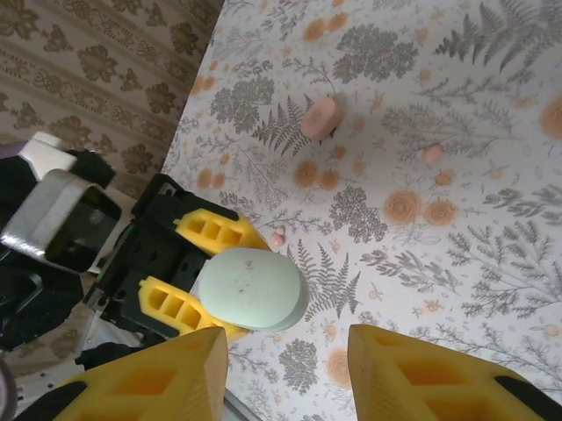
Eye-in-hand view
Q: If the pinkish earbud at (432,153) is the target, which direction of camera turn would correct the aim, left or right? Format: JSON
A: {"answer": "right"}
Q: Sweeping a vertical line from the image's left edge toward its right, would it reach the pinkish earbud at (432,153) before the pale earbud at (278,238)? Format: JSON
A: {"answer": "no"}
